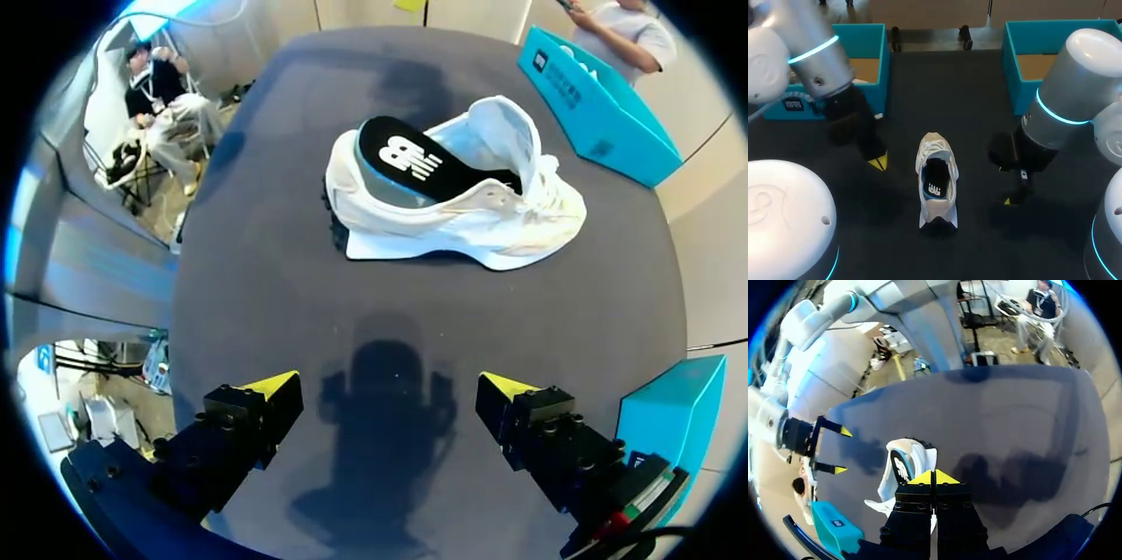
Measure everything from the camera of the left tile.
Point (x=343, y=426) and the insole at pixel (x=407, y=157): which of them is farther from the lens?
Point (x=343, y=426)
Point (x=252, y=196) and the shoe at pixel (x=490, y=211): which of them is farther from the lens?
Point (x=252, y=196)
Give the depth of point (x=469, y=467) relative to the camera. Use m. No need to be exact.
0.20 meters
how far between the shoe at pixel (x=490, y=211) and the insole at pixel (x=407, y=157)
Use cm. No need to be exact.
8 centimeters
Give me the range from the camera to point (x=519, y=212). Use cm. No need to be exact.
17 centimeters
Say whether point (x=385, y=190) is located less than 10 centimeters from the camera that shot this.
No
